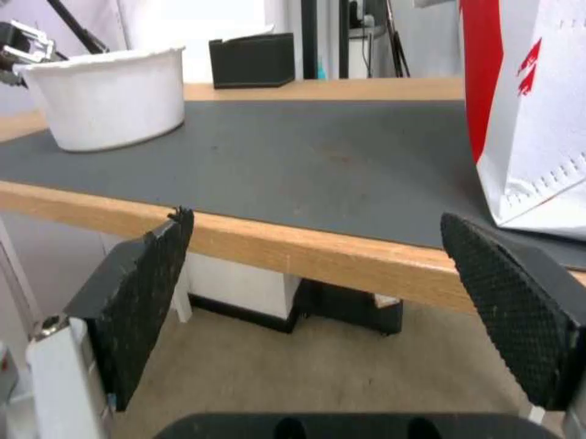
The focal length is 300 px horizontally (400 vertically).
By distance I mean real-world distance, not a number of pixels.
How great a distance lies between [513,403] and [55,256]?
1.59m

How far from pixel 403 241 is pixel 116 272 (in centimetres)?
19.7

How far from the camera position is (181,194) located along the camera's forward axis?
0.31 meters

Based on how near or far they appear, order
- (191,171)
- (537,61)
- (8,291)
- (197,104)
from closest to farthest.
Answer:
(537,61), (191,171), (197,104), (8,291)

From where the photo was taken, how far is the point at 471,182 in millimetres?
284

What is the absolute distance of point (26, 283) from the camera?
3.111 feet

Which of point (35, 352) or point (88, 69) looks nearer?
point (35, 352)

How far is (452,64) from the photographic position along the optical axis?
8.419ft

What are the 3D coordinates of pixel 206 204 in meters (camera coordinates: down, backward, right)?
(-0.011, -0.292, -0.088)

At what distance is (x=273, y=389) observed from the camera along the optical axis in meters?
1.05

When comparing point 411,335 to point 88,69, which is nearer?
point 88,69

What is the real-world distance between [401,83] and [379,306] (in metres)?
0.75

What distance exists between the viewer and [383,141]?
0.38m

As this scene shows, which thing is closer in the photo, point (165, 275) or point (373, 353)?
point (165, 275)

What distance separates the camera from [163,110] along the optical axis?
461 mm

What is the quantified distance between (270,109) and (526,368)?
532 mm

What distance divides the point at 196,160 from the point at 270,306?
0.94m

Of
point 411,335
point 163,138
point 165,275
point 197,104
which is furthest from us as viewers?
point 411,335

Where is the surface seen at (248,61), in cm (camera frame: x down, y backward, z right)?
(-30.8, -77.1, -12.3)

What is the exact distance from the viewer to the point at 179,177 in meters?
0.34

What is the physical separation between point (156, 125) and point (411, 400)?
955 mm

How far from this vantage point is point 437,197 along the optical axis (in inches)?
10.51

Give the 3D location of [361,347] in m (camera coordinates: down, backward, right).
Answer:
(0.370, -1.140, 0.252)
